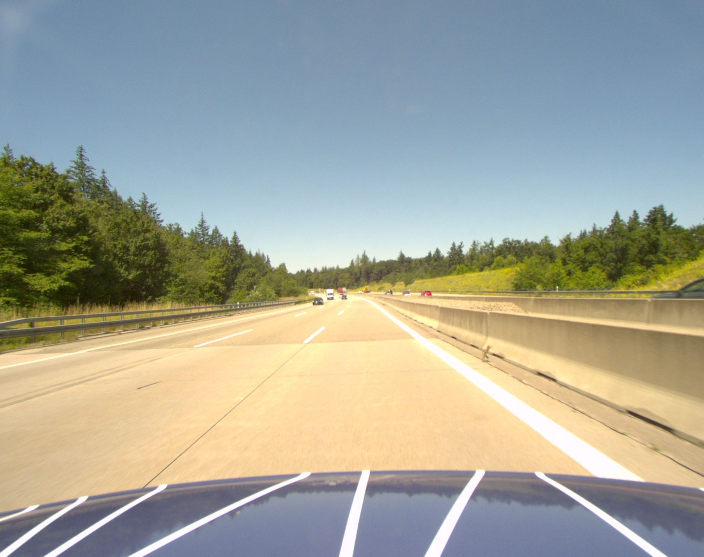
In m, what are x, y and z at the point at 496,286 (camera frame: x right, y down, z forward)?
(30.82, 1.90, 70.17)

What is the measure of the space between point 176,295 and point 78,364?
128 ft

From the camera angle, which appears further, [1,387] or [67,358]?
[67,358]

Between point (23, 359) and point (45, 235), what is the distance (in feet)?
42.0

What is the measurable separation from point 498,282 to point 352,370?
71799mm

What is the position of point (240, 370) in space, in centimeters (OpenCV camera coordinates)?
(-264, 221, 810)

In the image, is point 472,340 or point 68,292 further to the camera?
point 68,292

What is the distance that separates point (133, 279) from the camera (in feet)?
106

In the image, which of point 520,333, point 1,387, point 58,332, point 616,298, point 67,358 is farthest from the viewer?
point 616,298

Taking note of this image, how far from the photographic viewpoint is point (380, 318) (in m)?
24.0

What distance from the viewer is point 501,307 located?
16.1m

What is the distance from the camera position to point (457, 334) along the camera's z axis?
429 inches

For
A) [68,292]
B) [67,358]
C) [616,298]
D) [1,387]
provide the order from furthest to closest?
[616,298]
[68,292]
[67,358]
[1,387]

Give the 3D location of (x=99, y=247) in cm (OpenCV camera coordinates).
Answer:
(-1974, -230, 2786)

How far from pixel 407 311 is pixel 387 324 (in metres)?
4.94

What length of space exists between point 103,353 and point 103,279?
63.0 feet

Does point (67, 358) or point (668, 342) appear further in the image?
point (67, 358)

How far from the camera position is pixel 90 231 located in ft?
81.5

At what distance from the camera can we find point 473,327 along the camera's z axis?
9.37 m

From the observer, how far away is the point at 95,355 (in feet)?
39.1

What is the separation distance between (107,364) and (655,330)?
14778mm

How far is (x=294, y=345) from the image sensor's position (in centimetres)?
1179

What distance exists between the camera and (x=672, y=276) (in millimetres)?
32656
